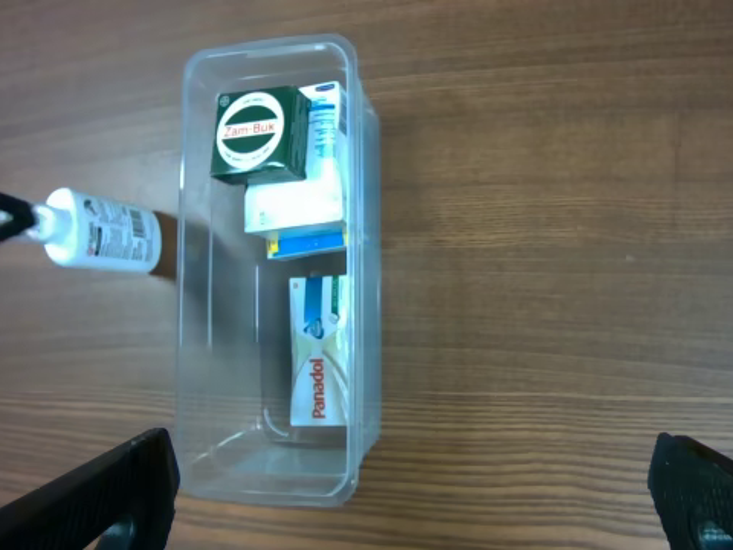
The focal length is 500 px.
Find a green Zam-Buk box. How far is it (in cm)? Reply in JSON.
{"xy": [263, 115], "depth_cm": 34.4}
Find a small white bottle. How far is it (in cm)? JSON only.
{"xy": [96, 231], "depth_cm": 38.8}
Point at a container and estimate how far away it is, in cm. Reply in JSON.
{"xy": [255, 460], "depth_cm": 38.8}
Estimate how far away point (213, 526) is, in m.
0.44
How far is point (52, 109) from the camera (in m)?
0.50
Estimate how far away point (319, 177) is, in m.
0.35
